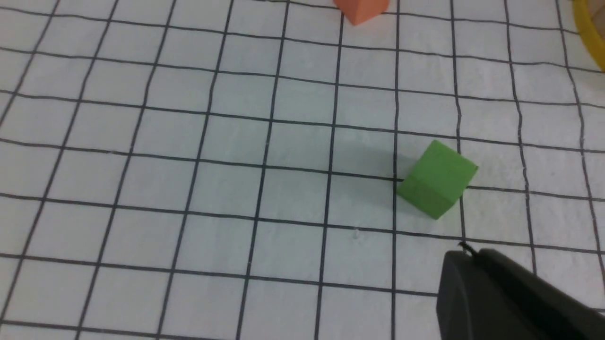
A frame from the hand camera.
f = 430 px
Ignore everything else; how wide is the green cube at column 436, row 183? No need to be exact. 0.03 m
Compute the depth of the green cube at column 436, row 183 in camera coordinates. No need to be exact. 0.27 m
